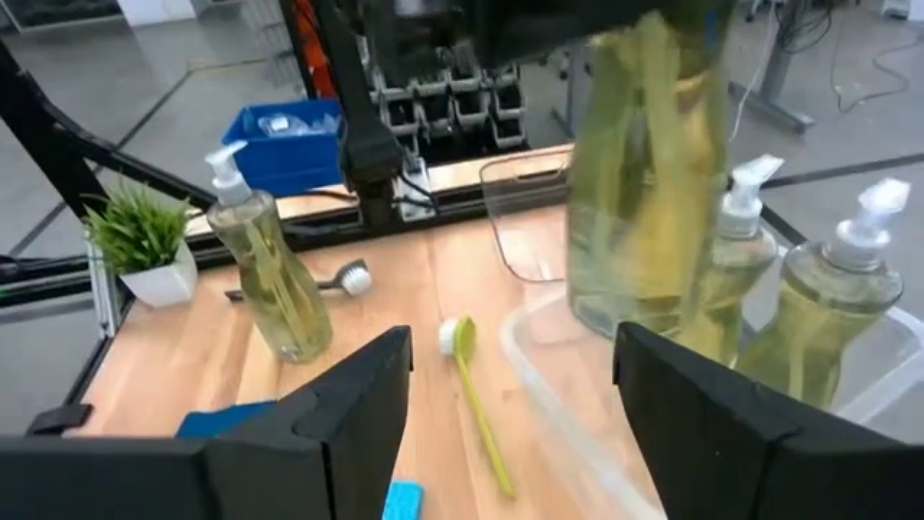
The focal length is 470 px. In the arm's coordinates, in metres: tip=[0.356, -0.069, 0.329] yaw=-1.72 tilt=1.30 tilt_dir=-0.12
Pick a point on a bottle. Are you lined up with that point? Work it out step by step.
Bottle: at (280, 291)
Spot straight below the gripper: below the image
Gap right in the image: about -0.226 m
Gap up in the image: about 0.293 m
Image right, in the arm's axes = (cos(yaw), sin(yaw)) = (cos(-1.72), sin(-1.72)) = (-0.149, -0.989)
Image up, in the arm's axes = (-sin(yaw), cos(yaw)) = (0.989, -0.149)
Move = gap right * image right + gap up * image up = -0.226 * (-0.149, -0.989) + 0.293 * (0.989, -0.149) = (0.323, 0.180) m
Target = tip + move = (0.356, -0.069) + (0.323, 0.180) = (0.679, 0.111) m
Length of the move = sqrt(0.323^2 + 0.180^2) = 0.370 m
Lined up (within 0.02 m)? 0.370 >= 0.02, so no
